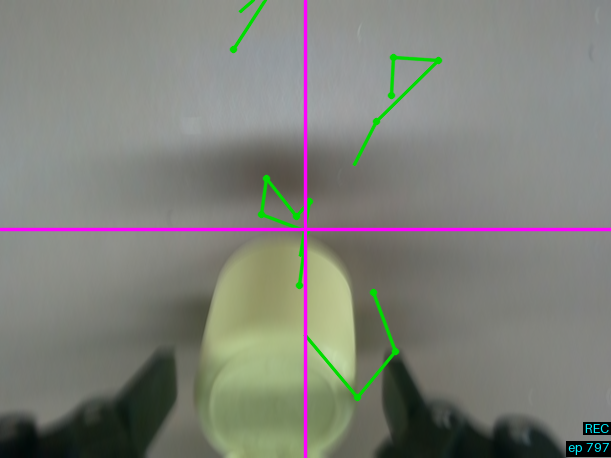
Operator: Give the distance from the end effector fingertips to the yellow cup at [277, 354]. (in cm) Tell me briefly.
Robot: The gap is 4.8 cm.
